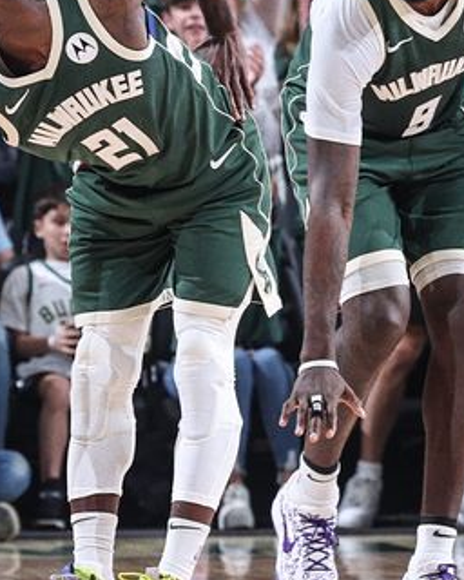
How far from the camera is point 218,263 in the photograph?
9142mm

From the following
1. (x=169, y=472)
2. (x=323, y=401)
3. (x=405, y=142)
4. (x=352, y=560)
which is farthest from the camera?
(x=169, y=472)

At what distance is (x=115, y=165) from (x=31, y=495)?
6682 mm

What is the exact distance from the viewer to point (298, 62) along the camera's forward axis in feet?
34.7

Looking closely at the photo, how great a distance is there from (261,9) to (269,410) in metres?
2.26

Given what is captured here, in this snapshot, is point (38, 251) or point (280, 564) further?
point (38, 251)

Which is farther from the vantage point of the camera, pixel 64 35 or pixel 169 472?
pixel 169 472

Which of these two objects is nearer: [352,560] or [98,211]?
[98,211]

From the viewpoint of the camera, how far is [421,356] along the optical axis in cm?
1643

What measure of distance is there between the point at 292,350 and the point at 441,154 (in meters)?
6.65

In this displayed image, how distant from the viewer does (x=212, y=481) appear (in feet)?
29.8

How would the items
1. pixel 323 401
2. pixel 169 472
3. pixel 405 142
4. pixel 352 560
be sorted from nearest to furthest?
pixel 323 401
pixel 405 142
pixel 352 560
pixel 169 472

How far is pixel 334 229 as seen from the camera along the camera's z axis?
924 centimetres

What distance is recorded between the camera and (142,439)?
15.8 metres

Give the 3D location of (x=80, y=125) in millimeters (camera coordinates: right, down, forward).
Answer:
(-314, -341, 8835)

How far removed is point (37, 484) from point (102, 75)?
704 cm

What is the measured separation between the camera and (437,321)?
9895mm

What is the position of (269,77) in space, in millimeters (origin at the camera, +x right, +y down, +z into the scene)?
(149, -856, 17100)

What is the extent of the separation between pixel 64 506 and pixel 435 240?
5.57m

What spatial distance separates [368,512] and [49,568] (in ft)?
8.83

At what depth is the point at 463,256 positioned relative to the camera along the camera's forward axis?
389 inches

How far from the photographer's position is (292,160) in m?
10.5

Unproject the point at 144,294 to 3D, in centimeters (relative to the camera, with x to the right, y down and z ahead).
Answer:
(-19, 1, 937)
